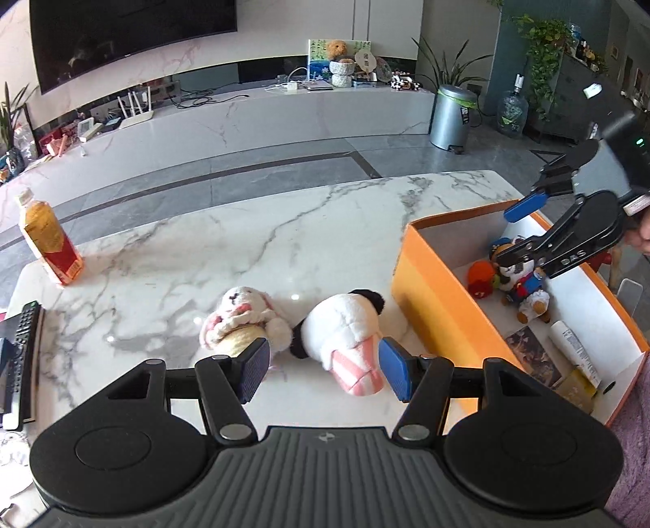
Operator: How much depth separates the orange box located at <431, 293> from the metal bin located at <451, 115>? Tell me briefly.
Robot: 1159 mm behind.
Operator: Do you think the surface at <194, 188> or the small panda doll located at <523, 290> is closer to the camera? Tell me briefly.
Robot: The small panda doll located at <523, 290>.
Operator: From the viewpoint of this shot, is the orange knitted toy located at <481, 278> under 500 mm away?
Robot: yes
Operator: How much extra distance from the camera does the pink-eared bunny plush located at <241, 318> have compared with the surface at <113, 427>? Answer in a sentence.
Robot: It's 216 mm farther away.
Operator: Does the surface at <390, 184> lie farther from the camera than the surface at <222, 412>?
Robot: yes
